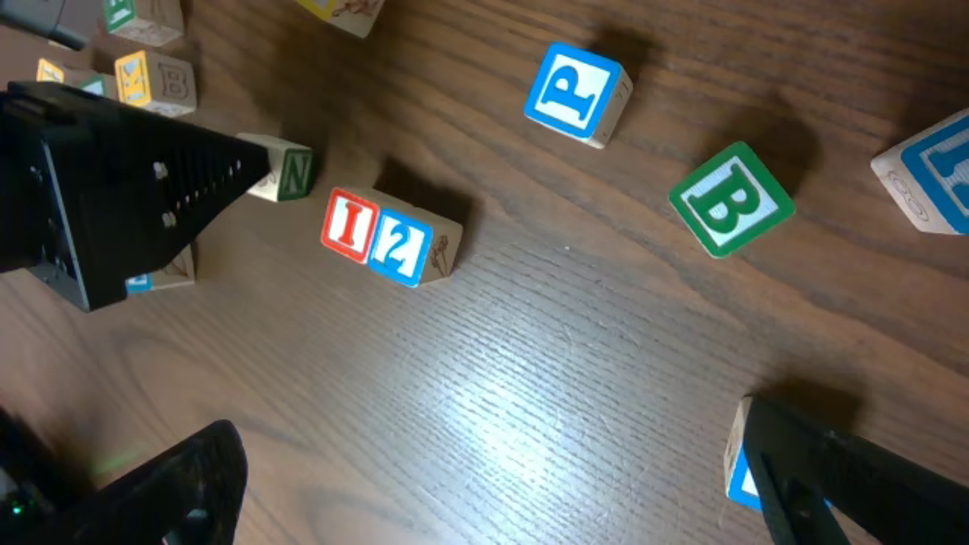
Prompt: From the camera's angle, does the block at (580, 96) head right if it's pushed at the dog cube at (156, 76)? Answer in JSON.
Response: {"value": "no"}

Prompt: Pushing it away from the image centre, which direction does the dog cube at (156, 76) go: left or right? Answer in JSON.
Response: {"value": "left"}

